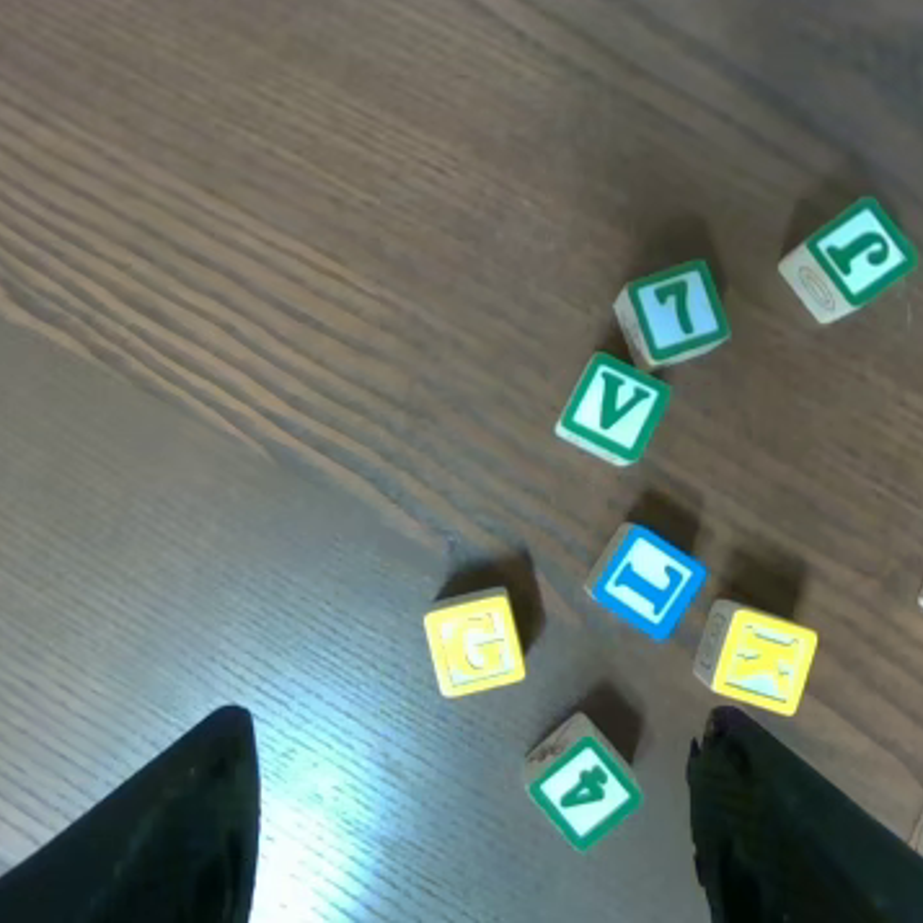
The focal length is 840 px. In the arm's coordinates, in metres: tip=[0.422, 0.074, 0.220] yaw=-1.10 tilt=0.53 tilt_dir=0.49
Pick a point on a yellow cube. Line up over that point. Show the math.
Yellow cube: at (477, 655)
Where the gripper would land: (471, 596)
Gap right in the picture ≈ 0.002 m
Gap up in the picture ≈ -0.020 m
Picture right, in the arm's axes = (cos(yaw), sin(yaw)) = (cos(-1.10), sin(-1.10)) = (0.454, -0.891)
Picture up, in the arm's axes = (-sin(yaw), cos(yaw)) = (0.891, 0.454)
Move = gap right × picture right + gap up × picture up = 0.002 × (0.454, -0.891) + (-0.020) × (0.891, 0.454) = (-0.017, -0.011) m
Goal = tip + move = (0.422, 0.074) + (-0.017, -0.011) = (0.405, 0.063) m
Distance to move = √((-0.017)² + (-0.011)²) = 0.02025 m
Lined up already (within 0.02 m)? 0.02025 ≥ 0.02, so no
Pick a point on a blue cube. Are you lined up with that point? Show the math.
Blue cube: at (650, 575)
Where the gripper would land: (471, 596)
Gap right in the picture ≈ 0.061 m
Gap up in the picture ≈ 0.008 m
Picture right, in the arm's axes = (cos(yaw), sin(yaw)) = (cos(-1.10), sin(-1.10)) = (0.454, -0.891)
Picture up, in the arm's axes = (-sin(yaw), cos(yaw)) = (0.891, 0.454)
Move = gap right × picture right + gap up × picture up = 0.061 × (0.454, -0.891) + 0.008 × (0.891, 0.454) = (0.035, -0.051) m
Goal = tip + move = (0.422, 0.074) + (0.035, -0.051) = (0.457, 0.023) m
Distance to move = √(0.035² + (-0.051)²) = 0.062 m
Lined up (within 0.02 m)? 0.062 ≥ 0.02, so no
